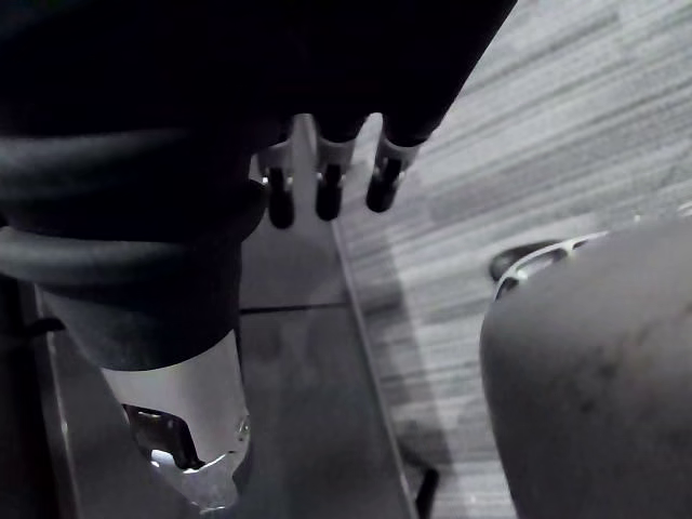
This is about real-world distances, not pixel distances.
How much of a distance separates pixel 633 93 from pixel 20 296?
2.251 feet

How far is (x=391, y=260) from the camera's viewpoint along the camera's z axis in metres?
0.62

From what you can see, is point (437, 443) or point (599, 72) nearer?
point (599, 72)

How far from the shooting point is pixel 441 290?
57.6 cm

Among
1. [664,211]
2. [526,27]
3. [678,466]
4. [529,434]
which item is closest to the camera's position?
[678,466]

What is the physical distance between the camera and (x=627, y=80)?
0.45m

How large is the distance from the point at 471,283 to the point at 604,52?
1.267 feet

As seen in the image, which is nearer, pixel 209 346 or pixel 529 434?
pixel 209 346

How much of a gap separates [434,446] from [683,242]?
0.58m

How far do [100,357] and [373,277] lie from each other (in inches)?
23.25

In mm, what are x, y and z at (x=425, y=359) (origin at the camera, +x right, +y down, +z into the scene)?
(160, 158, 589)

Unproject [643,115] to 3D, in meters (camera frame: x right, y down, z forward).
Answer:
(0.427, -0.219, 0.444)

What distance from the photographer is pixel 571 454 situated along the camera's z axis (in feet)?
0.29

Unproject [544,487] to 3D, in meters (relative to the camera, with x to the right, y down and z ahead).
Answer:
(0.062, 0.064, 0.096)

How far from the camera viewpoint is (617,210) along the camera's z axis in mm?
459

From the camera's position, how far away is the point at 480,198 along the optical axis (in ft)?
1.79

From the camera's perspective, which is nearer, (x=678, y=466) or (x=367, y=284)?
(x=678, y=466)

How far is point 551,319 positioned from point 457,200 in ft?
1.64

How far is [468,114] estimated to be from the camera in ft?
1.83

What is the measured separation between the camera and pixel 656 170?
43.8 cm

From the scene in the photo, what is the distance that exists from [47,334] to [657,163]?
661 millimetres

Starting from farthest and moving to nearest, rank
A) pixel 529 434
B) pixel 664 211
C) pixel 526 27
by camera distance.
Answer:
pixel 526 27, pixel 664 211, pixel 529 434

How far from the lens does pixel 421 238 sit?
59.6cm
